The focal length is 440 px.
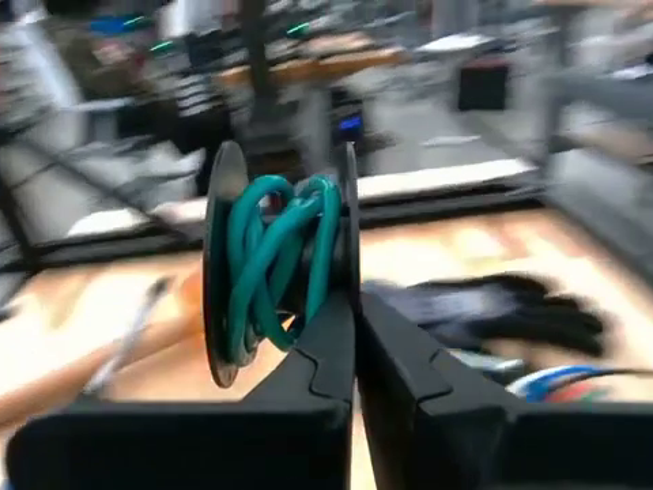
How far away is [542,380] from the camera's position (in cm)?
34.3

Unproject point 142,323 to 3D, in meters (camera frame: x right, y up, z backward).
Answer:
(-0.185, -0.078, -0.431)

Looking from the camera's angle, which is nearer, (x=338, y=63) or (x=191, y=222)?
(x=191, y=222)

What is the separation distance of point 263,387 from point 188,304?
0.422m

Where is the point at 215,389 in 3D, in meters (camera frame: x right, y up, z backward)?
(-0.102, -0.132, -0.398)

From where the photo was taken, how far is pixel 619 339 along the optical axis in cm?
40.4

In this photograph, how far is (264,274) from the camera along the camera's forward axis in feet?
0.347

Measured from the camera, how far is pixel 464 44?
3.230 m

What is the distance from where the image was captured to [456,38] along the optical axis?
3.310 m

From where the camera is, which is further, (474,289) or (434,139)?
(434,139)

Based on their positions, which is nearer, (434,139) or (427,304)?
(427,304)

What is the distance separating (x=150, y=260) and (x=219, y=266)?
56.3 cm

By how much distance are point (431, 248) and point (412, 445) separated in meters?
0.523

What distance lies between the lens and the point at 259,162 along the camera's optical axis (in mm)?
548

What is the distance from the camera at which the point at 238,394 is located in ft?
1.283

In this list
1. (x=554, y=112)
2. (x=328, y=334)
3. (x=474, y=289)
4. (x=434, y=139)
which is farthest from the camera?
(x=434, y=139)

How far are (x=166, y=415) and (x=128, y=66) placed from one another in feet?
9.328

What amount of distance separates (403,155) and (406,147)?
0.621 feet

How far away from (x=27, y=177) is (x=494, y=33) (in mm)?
4861

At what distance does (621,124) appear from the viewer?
189.0cm

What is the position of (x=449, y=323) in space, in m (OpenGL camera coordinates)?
(0.114, -0.073, -0.416)

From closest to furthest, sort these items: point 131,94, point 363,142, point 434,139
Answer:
1. point 131,94
2. point 363,142
3. point 434,139

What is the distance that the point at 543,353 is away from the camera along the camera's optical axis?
396 mm
